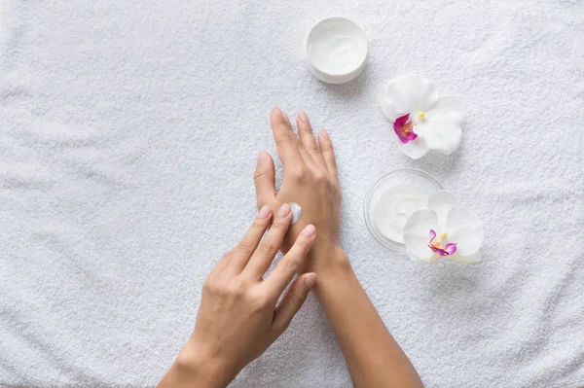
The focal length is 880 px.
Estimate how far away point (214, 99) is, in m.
0.954
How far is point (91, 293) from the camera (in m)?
0.931
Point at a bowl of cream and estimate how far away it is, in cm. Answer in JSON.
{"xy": [396, 204], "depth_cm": 93.8}
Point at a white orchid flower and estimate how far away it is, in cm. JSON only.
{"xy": [421, 116], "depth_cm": 92.3}
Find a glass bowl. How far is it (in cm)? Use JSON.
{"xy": [390, 184], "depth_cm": 94.4}
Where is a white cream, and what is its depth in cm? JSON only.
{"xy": [336, 50], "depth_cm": 95.2}
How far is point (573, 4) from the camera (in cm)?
97.6
